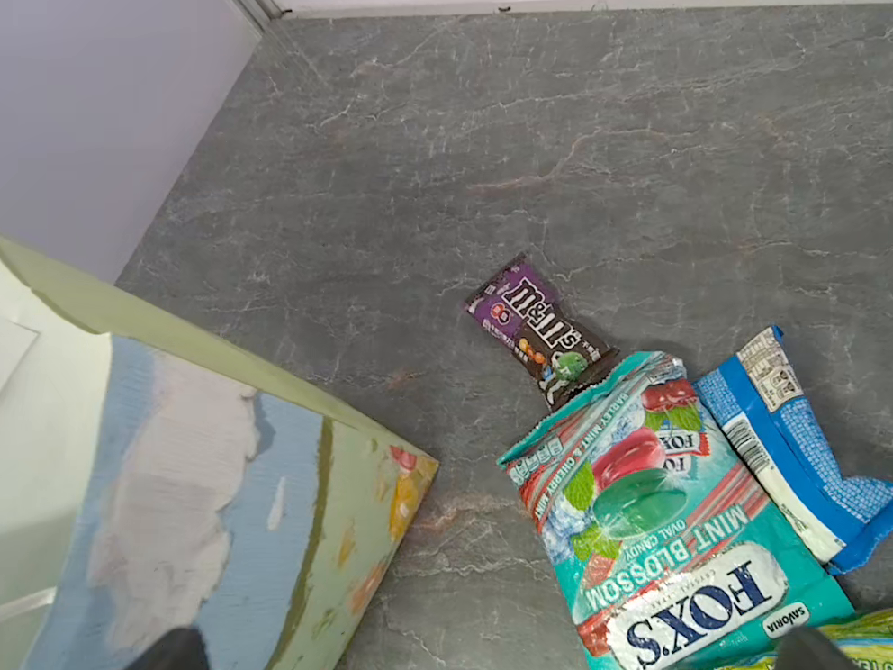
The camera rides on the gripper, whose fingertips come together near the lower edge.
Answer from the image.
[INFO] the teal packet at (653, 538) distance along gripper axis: 0.184 m
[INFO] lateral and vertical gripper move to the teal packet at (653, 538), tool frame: right 0.091 m; down 0.157 m
